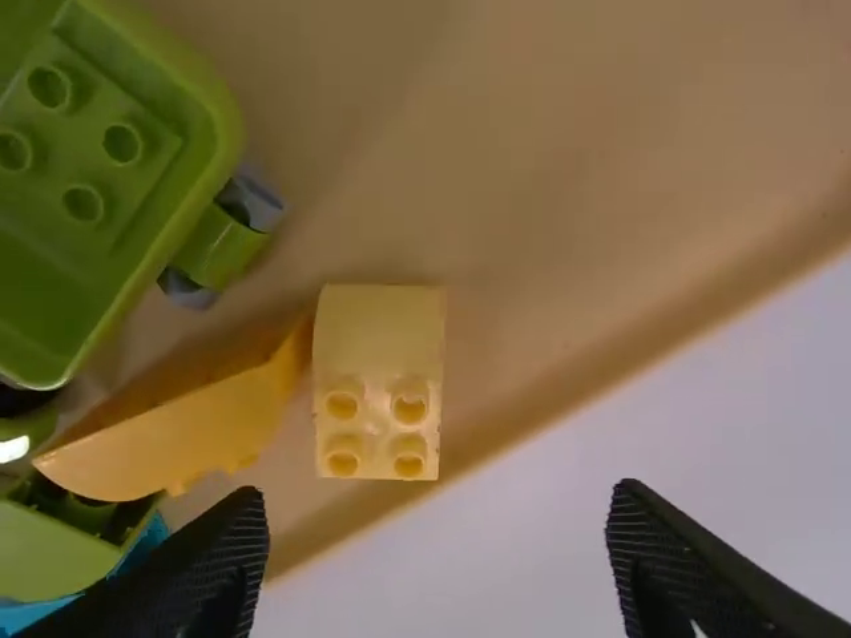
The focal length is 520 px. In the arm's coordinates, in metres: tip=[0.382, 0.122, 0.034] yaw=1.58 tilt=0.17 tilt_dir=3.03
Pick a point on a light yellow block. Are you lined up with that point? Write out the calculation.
Light yellow block: pixel (376, 332)
Spot straight below the gripper: (436, 423)
Gap right in the picture ≈ -0.014 m
Gap up in the picture ≈ 0.022 m
Picture right, in the arm's axes = (cos(yaw), sin(yaw)) = (cos(1.58), sin(1.58)) = (-0.009, 1.000)
Picture up, in the arm's axes = (-sin(yaw), cos(yaw)) = (-1.000, -0.009)
Move = gap right · picture right + gap up · picture up = -0.014 · (-0.009, 1.000) + 0.022 · (-1.000, -0.009) = (-0.022, -0.014) m
Goal = tip + move = (0.382, 0.122) + (-0.022, -0.014) = (0.360, 0.108) m
Length of the move = √((-0.022)² + (-0.014)²) = 0.026 m
Lined up (within 0.02 m)? 0.026 ≥ 0.02, so no
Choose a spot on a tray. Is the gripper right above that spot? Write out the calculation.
Tray: pixel (609, 172)
Spot straight below the gripper: (436, 423)
Gap right in the picture ≈ 0.045 m
Gap up in the picture ≈ 0.060 m
Picture right, in the arm's axes = (cos(yaw), sin(yaw)) = (cos(1.58), sin(1.58)) = (-0.009, 1.000)
Picture up, in the arm's axes = (-sin(yaw), cos(yaw)) = (-1.000, -0.009)
Move = gap right · picture right + gap up · picture up = 0.045 · (-0.009, 1.000) + 0.060 · (-1.000, -0.009) = (-0.060, 0.044) m
Goal = tip + move = (0.382, 0.122) + (-0.060, 0.044) = (0.322, 0.166) m
Length of the move = √((-0.060)² + 0.044²) = 0.074 m
Lined up (within 0.02 m)? 0.074 ≥ 0.02, so no
